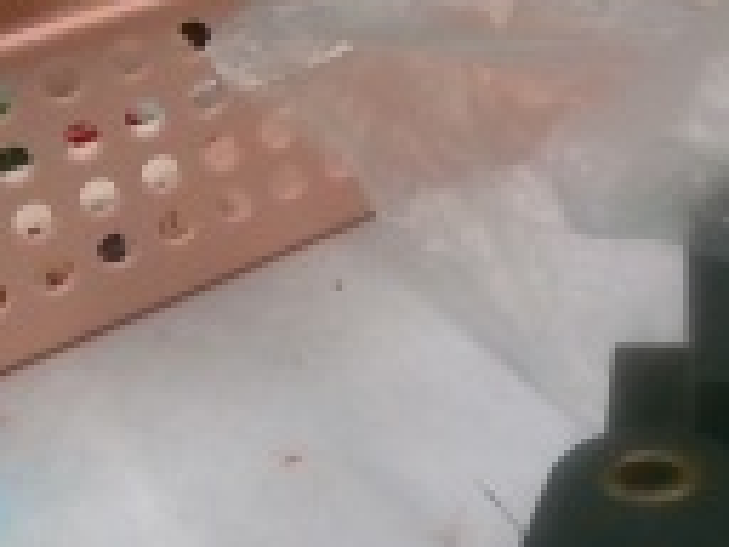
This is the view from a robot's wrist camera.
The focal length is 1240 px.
camera range to pixel 293,447 = 11.3 in
depth at pixel 202,287 = 13.5 in
pixel 54,350 z distance from camera = 13.0 in
camera depth of pixel 76,373 = 12.7 in
camera-to-pixel 59,122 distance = 11.7 in
